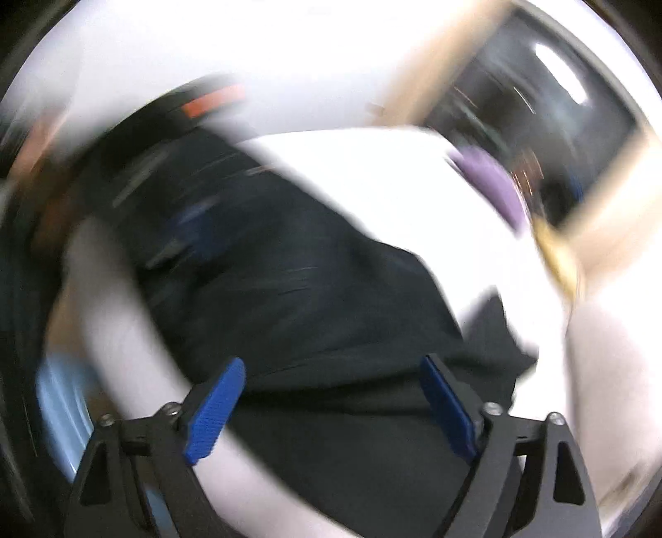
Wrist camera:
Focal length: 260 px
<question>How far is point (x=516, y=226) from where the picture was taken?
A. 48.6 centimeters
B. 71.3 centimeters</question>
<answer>B</answer>
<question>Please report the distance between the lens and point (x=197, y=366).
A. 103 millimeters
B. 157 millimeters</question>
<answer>B</answer>
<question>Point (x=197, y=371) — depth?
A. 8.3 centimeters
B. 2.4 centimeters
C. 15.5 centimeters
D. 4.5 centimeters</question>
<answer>C</answer>
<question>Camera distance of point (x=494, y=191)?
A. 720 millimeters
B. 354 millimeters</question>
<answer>A</answer>
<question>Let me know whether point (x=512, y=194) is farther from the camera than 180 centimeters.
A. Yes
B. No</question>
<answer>B</answer>
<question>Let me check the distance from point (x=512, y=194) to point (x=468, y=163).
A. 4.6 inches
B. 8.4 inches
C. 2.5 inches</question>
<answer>B</answer>
